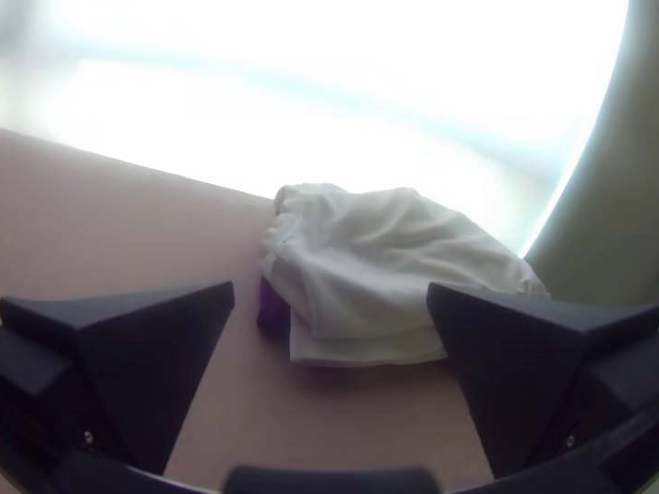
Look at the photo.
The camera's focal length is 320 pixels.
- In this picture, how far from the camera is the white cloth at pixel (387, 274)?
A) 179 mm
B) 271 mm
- B
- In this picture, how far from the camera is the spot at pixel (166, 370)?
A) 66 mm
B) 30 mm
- A
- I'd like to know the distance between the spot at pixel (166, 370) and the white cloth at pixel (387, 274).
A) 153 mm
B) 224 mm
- B
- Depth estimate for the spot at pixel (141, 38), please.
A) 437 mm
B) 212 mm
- A
